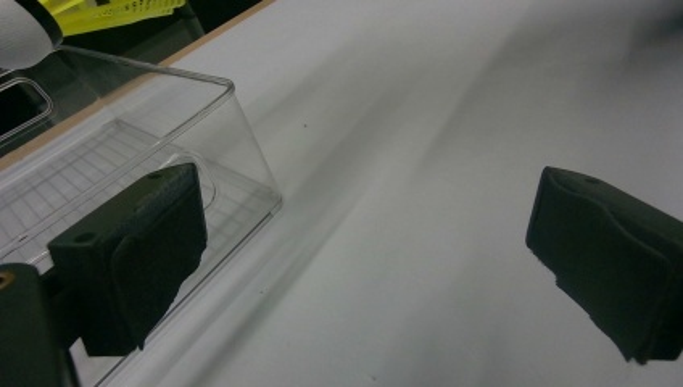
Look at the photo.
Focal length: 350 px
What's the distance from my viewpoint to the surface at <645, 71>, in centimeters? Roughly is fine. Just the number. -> 23
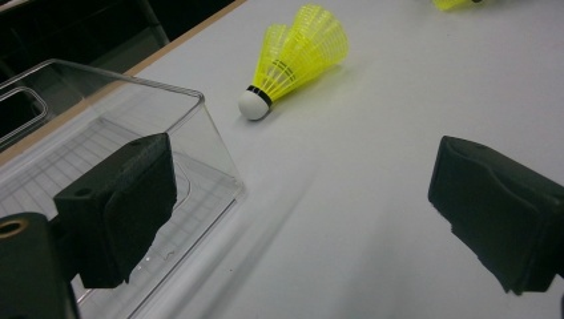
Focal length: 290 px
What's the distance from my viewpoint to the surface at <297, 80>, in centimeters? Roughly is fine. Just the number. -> 27
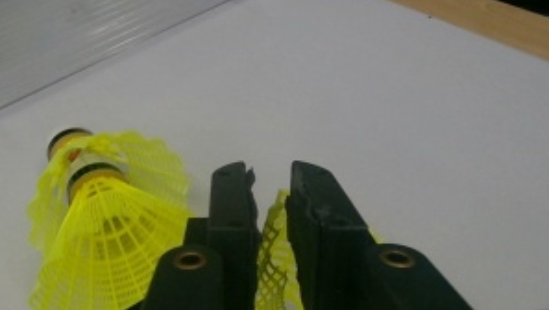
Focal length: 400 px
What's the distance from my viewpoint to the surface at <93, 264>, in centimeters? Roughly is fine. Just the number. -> 16
